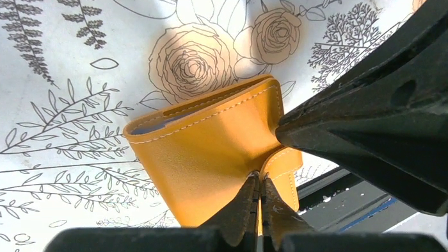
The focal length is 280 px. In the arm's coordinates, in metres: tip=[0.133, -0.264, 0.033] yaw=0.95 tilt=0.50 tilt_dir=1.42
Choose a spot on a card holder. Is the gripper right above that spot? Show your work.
Card holder: at (204, 140)
Where the gripper would land: (240, 155)
Offset right in the image ≈ -0.024 m
Offset up in the image ≈ 0.031 m
Image right, in the arm's axes = (cos(yaw), sin(yaw)) = (cos(0.95), sin(0.95)) = (0.582, 0.813)
Image up, in the arm's axes = (-sin(yaw), cos(yaw)) = (-0.813, 0.582)
Move = offset right × image right + offset up × image up = -0.024 × (0.582, 0.813) + 0.031 × (-0.813, 0.582) = (-0.039, -0.001) m
Goal = tip + move = (0.133, -0.264) + (-0.039, -0.001) = (0.094, -0.265) m
Distance to move = √((-0.039)² + (-0.001)²) = 0.039 m
Lined up (within 0.02 m)? 0.039 ≥ 0.02, so no
